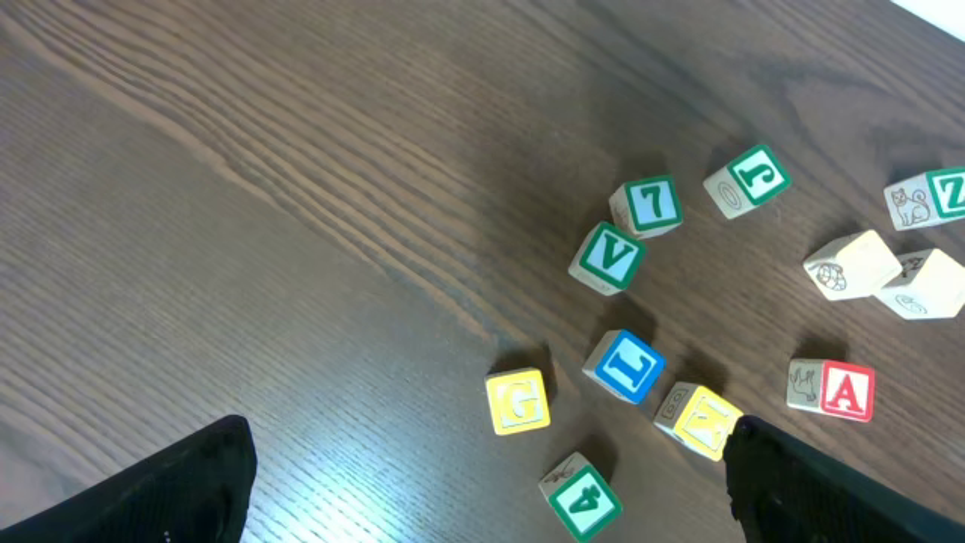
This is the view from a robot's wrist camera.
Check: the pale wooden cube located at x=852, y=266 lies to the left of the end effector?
no
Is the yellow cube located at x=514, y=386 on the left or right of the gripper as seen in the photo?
Should be right.
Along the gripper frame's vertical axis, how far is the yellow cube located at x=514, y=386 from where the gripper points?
In the tool frame, the vertical correction needed to align with the yellow cube located at x=514, y=386 is 99 mm down.
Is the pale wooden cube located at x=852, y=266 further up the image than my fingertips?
Yes.
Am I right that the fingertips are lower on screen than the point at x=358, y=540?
No.
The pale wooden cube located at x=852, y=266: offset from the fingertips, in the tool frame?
The gripper should go 212 mm right, 48 mm down and 183 mm forward.
